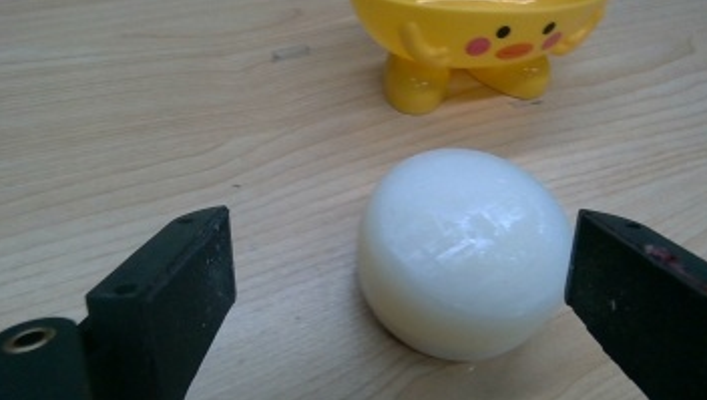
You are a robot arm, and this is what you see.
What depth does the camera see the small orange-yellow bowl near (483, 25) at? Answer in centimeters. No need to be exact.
That's 17 centimeters.
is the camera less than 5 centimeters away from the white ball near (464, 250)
no
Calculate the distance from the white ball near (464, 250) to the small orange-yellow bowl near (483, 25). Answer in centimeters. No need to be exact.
10 centimeters or so.
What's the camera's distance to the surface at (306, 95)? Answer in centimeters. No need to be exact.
Somewhere near 21 centimeters.
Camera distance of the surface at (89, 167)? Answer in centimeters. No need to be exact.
18 centimeters, roughly.
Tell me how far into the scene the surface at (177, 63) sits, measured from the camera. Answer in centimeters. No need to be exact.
The surface at (177, 63) sits about 22 centimeters away.
